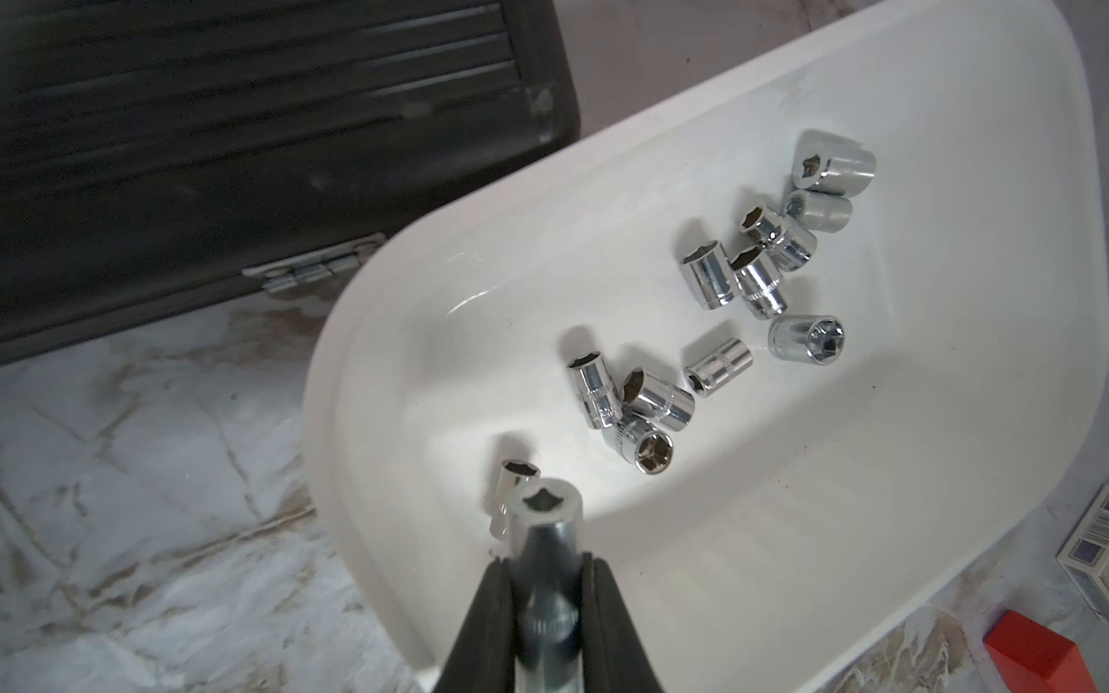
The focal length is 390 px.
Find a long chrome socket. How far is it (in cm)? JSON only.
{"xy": [806, 338], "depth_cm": 16.0}
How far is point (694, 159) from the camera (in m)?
0.146
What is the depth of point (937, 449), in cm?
16.4
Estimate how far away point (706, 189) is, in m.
0.156
